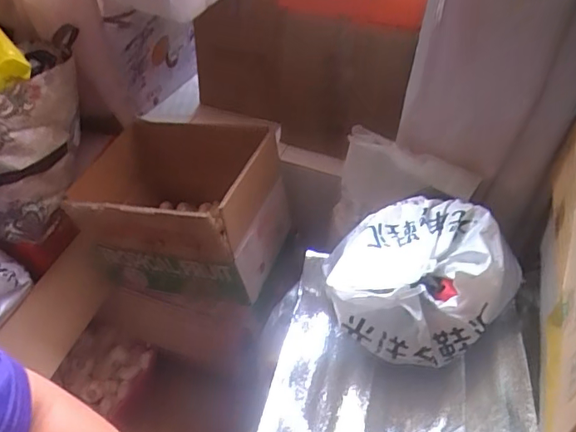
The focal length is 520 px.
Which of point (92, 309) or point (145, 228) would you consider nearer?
point (145, 228)

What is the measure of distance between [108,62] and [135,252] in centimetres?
44.6

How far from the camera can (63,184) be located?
1089 mm

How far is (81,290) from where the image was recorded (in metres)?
1.107

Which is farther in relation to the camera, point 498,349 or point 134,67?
point 134,67

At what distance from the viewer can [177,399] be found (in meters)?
1.154

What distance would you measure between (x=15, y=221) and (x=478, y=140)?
89.9cm

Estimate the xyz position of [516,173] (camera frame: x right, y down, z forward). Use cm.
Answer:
(41.3, -7.7, 96.8)

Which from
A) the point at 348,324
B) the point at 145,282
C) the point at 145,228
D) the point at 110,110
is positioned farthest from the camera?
the point at 110,110

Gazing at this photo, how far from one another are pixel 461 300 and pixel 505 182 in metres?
0.322

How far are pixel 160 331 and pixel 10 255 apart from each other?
1.162 ft

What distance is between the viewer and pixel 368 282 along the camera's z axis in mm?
770

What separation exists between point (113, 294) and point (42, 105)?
1.341 ft

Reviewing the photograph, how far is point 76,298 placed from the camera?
1.115 metres

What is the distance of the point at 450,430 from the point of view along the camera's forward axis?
77.0 cm

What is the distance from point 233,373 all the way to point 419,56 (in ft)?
2.373

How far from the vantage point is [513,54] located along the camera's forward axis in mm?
846

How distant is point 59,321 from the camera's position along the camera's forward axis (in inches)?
44.65

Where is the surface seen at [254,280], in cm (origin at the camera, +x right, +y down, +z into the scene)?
(-6.4, 12.3, 99.7)

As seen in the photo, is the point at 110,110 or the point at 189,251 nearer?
the point at 189,251

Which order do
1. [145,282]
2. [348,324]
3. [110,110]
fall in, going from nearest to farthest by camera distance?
[348,324]
[145,282]
[110,110]

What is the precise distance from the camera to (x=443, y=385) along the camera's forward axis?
82.1 cm

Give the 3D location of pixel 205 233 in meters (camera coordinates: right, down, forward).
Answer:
(-0.138, 0.030, 0.874)
